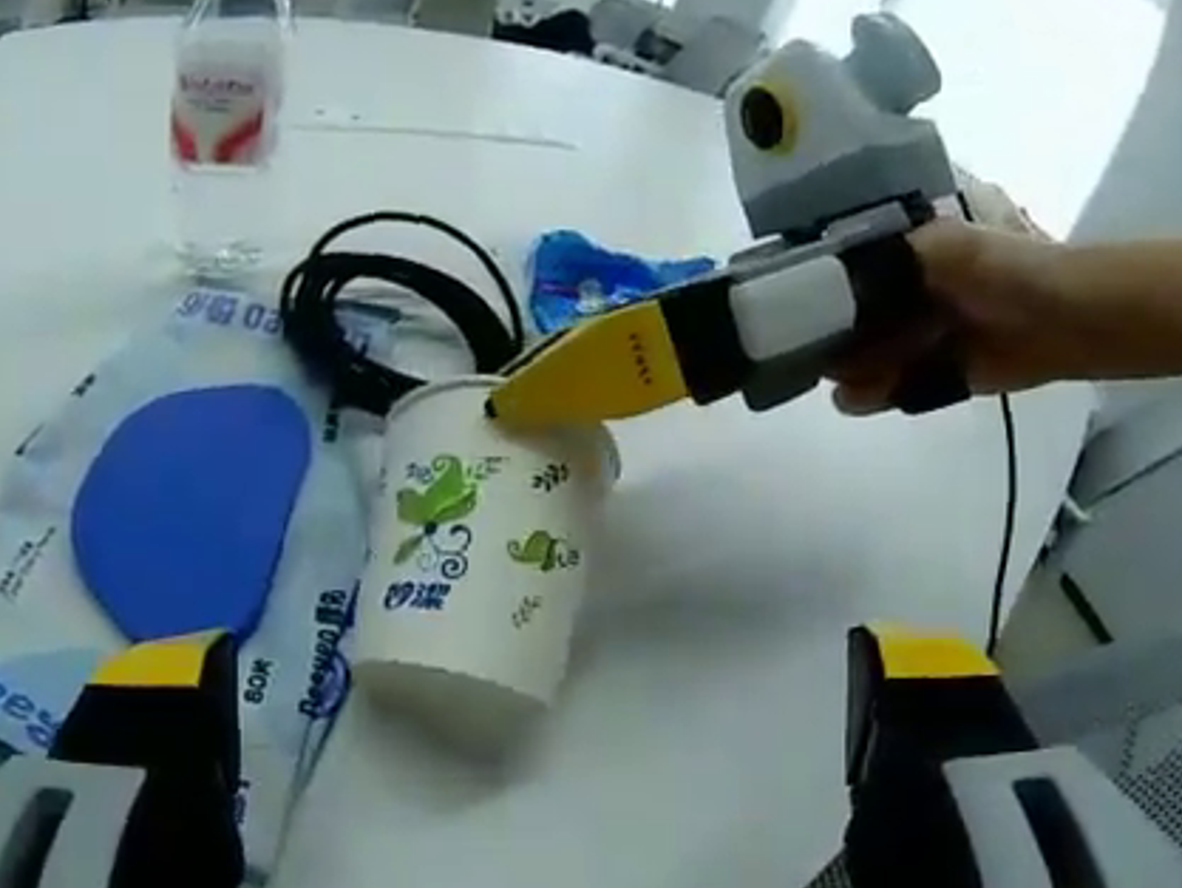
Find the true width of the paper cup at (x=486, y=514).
2.3 in

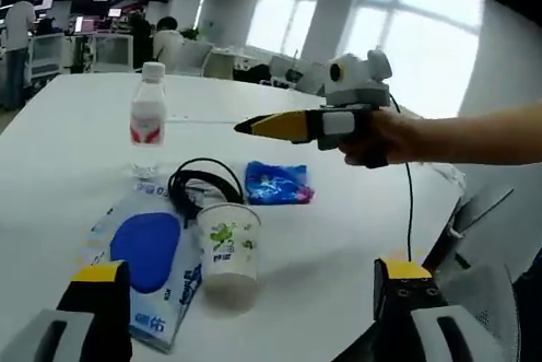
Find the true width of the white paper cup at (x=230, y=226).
2.2 in

